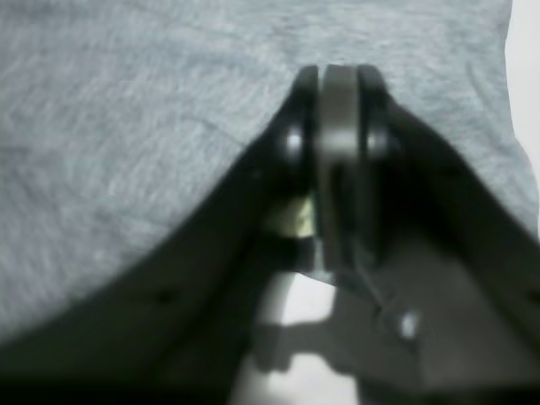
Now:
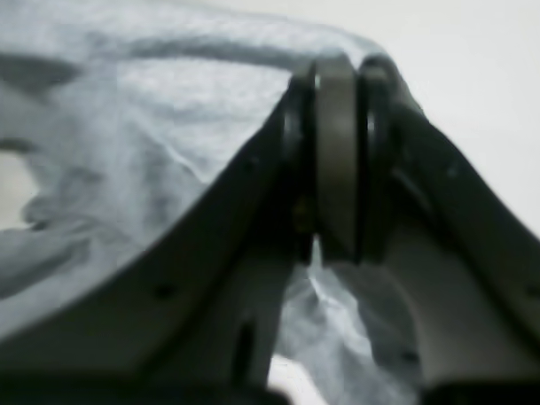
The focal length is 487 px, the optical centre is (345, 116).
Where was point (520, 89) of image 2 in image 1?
[516, 65]
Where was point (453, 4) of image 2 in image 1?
out of view
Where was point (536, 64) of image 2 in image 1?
[539, 28]
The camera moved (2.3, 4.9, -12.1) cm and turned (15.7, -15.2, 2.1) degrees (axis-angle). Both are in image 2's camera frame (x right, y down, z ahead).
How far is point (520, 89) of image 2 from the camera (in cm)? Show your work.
Match in image 1: (516, 65)
Lens distortion: small
Without the rotation = (516, 65) rotated by (-15.7, 15.2, -2.1) degrees = (683, 193)
Parallax in x = 683 - 520 = 163 px
Pixels from centre = 683 - 345 = 338 px
Depth = (focal length × move right - pixels from centre × move ahead) / parallax = (487 × 2.3 - 338 × (-12.1)) / 163 = (1120.1 - (-4089.8)) / 163 = 5209.9 / 163 = 32.0 cm
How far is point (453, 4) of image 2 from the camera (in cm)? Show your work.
Match in image 1: out of view, so can't triangulate
Depth by eye ≈ 36.2 cm
